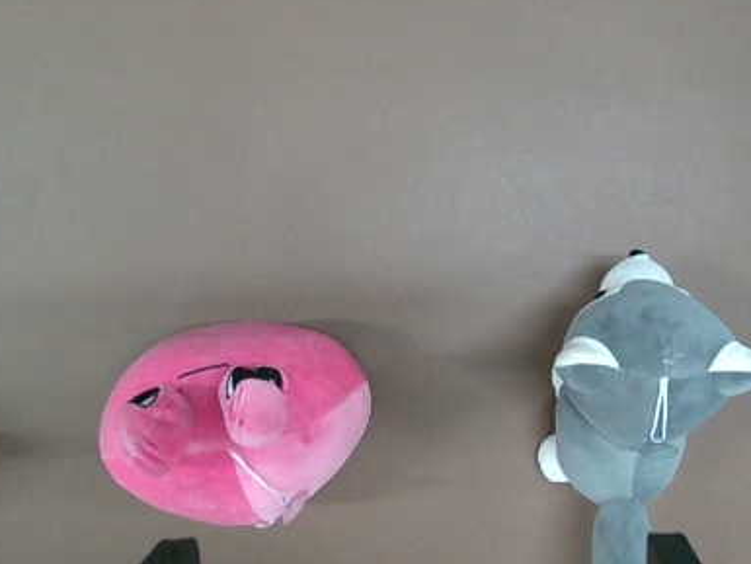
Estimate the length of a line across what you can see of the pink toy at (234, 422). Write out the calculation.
Real span ~ 14.0 cm
Endpoints: (230, 524), (239, 323)
Span in pixels = sqrt((239 - 230)**2 + (524 - 323)**2) = 201 px
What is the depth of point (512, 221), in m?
0.629
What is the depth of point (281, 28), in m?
0.612
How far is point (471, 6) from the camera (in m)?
0.617
